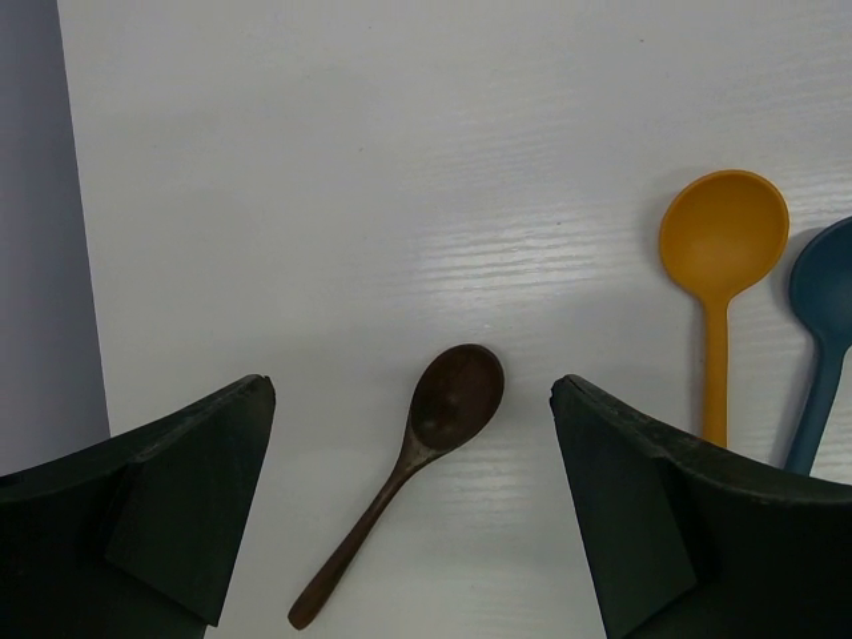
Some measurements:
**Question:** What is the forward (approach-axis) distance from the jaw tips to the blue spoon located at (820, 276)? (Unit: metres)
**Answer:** 0.041 m.

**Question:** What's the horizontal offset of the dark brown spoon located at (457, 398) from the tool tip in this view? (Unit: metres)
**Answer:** Right: 0.017 m.

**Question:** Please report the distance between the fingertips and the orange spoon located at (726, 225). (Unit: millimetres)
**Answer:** 126 mm.

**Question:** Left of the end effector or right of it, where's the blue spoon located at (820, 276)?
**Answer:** Right.

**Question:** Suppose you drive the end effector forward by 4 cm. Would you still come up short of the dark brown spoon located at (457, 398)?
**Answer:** No.

